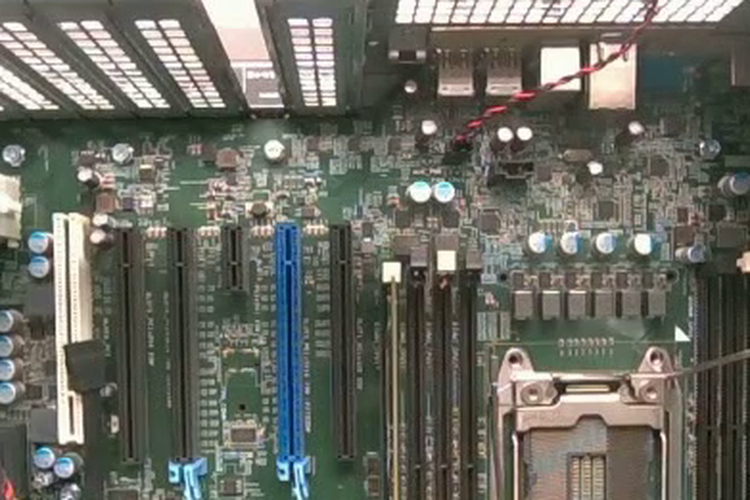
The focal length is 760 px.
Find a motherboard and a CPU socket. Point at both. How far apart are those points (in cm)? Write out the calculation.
Motherboard: pixel (396, 336), depth: about 27.4 cm
CPU socket: pixel (587, 445), depth: about 29.8 cm
Gap across the image: about 8.8 cm
Depth gap = 29.8 - 27.4 = 2.4 cm
Distance = sqrt(gap across the image^2 + depth gap^2) = sqrt(8.8^2 + 2.4^2) = 9.1 cm
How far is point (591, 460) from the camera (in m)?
0.300
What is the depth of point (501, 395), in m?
0.298
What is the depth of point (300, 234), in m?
0.295
